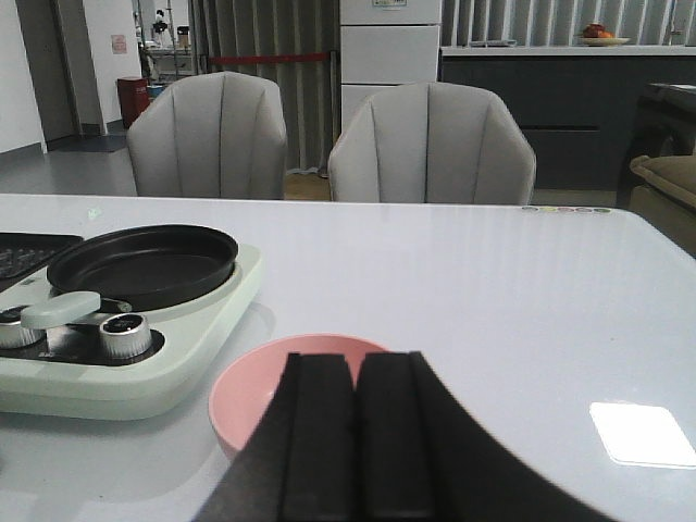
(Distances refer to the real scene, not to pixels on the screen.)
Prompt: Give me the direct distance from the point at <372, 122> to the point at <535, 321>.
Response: Straight line: 33.6in.

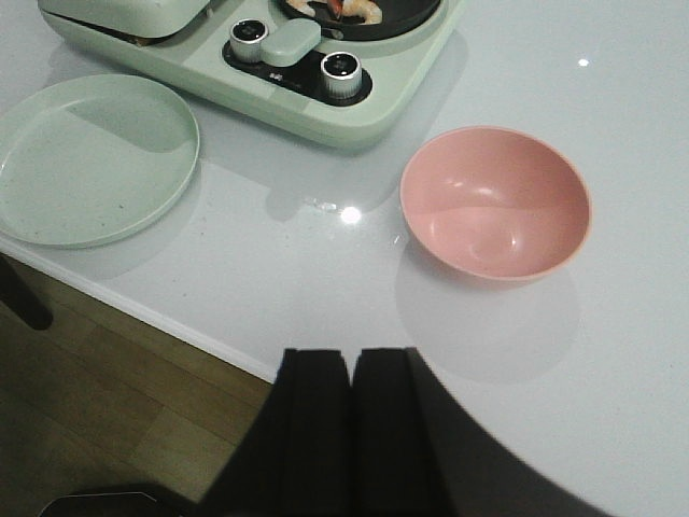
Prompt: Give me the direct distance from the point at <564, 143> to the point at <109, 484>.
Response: Straight line: 41.0in.

